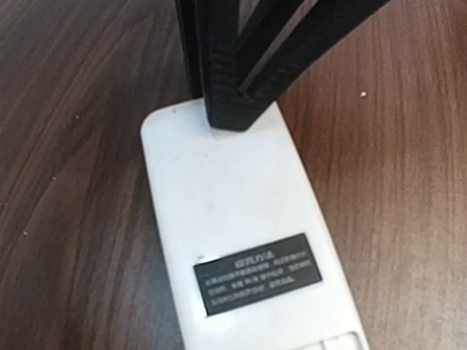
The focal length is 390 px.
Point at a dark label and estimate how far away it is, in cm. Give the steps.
Pixel: (253, 275)
Opposite edges: (201, 291), (313, 257)
Span in the image = √((313 − 201)² + (291 − 257)²) = 117 px
True span ≈ 3.6 cm
Depth = focal length × true span ÷ span in the image = 390 × 3.6 ÷ 117 = 12.0 cm
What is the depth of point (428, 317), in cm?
12.4
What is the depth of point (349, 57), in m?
0.178
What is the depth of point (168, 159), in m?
0.134
